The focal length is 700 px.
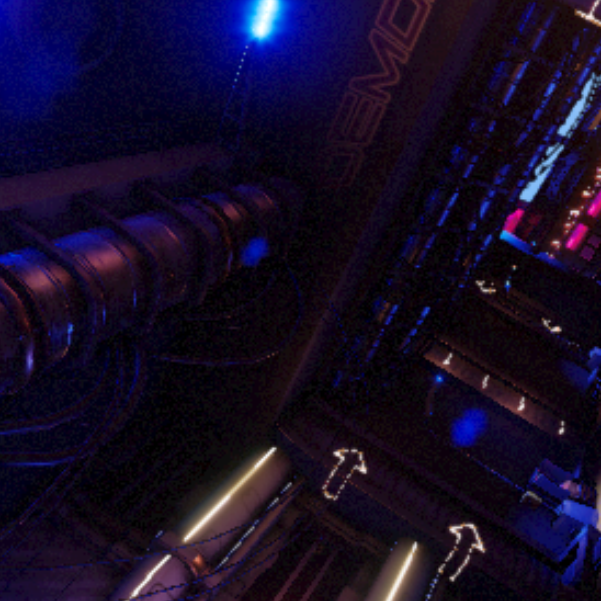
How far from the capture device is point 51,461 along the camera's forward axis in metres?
9.44

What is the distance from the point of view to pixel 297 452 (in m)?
19.5

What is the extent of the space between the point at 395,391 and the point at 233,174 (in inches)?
448

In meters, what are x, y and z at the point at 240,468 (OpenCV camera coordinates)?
(-1.56, 4.50, 18.67)

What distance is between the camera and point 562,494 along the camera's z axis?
68.7 feet

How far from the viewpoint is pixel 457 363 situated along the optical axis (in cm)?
2774

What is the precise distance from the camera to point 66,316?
9982mm

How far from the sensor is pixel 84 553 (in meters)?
15.9

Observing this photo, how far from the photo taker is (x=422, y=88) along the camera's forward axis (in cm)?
1476

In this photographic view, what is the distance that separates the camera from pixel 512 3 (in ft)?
53.2

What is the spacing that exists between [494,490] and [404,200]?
9894 mm

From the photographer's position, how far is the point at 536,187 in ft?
161

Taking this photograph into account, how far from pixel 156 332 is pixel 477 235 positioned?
9.27 meters

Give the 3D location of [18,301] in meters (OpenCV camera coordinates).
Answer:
(-3.57, 0.04, 9.23)

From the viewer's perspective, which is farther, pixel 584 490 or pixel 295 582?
pixel 584 490

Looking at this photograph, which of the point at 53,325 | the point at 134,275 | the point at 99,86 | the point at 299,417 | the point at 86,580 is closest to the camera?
the point at 53,325

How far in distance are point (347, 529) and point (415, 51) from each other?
1242 centimetres

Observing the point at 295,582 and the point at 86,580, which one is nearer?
the point at 86,580

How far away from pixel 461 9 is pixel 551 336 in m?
23.1

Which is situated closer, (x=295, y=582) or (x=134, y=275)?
(x=134, y=275)

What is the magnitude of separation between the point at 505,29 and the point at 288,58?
5.68 meters

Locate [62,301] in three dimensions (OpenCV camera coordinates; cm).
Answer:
(-325, 4, 993)

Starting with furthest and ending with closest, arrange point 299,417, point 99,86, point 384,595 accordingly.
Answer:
point 299,417
point 99,86
point 384,595
